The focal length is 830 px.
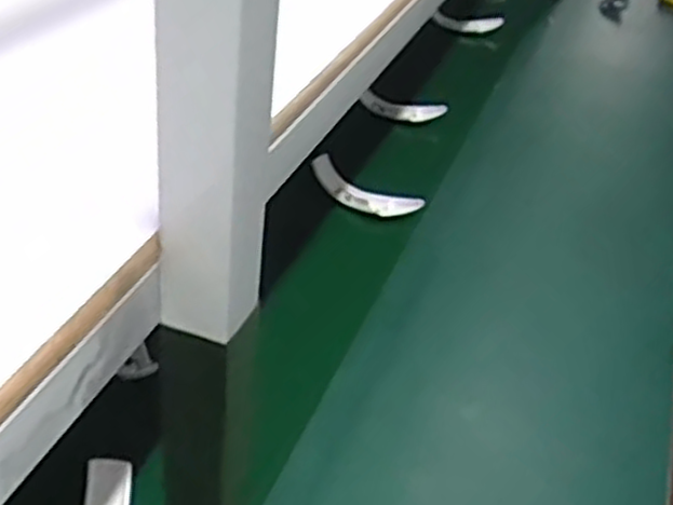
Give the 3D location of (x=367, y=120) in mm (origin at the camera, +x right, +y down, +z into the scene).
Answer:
(57, -243, 1532)

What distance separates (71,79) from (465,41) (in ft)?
5.10

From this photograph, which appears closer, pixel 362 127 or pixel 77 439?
pixel 77 439

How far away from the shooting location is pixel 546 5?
195.1 centimetres

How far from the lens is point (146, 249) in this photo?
1.336ft

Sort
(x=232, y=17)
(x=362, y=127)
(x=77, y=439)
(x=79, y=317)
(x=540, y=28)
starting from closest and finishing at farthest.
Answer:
(x=232, y=17), (x=79, y=317), (x=77, y=439), (x=362, y=127), (x=540, y=28)

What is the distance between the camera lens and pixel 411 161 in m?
1.59

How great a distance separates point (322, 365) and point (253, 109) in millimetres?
951

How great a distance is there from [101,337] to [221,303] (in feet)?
0.21

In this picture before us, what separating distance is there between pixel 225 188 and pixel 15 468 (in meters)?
0.15

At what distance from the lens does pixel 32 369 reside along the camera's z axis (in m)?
0.34

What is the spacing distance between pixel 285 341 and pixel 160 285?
2.837 feet

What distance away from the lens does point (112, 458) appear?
81.5cm

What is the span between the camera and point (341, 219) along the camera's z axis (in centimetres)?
131.5

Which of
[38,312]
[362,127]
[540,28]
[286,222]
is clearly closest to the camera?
[38,312]

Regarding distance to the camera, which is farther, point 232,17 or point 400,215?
point 400,215

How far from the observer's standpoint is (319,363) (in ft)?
4.24

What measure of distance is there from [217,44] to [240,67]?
13 millimetres

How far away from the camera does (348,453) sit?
3.353ft

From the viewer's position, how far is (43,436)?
36.7 cm

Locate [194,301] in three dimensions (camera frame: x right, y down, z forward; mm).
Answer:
(-74, 26, 426)

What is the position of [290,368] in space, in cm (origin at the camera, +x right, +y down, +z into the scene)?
(-7.3, 18.2, 129.0)

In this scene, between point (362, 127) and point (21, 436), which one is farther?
point (362, 127)
